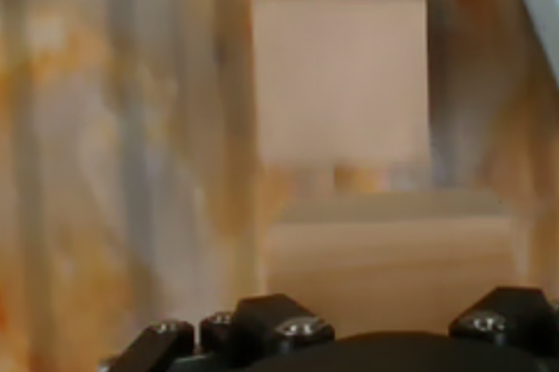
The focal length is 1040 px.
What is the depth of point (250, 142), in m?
0.404
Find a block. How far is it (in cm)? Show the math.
Position in the image: (340, 91)
Opposite edges: (256, 79), (427, 75)
Size in pixels = sqrt((427 - 256)^2 + (79 - 75)^2) = 171 px
True size ≈ 5.7 cm
Distance from the camera = focal length * true size / size in pixels = 1040 * 5.7 / 171 = 34.7 cm
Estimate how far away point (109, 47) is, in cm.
39.8
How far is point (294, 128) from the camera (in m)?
0.346
